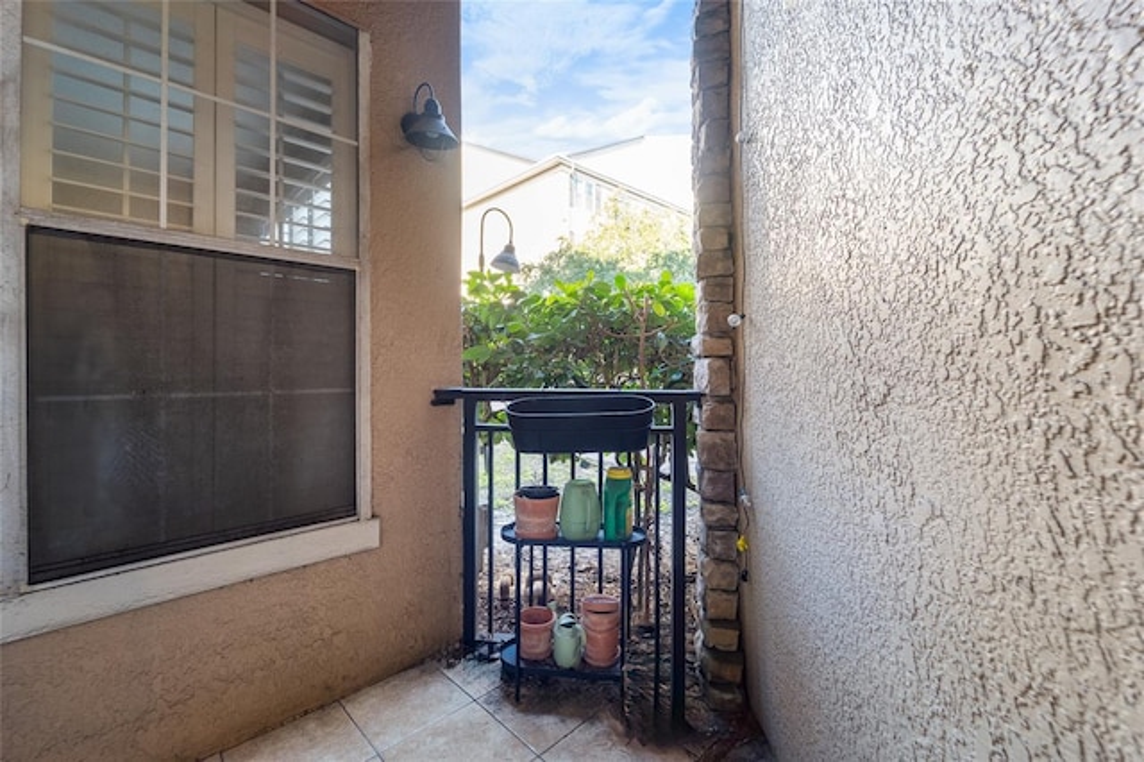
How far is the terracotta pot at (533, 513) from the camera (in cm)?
167.4
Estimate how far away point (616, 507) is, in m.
1.647
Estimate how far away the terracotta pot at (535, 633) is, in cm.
172.7
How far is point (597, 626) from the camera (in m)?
1.698
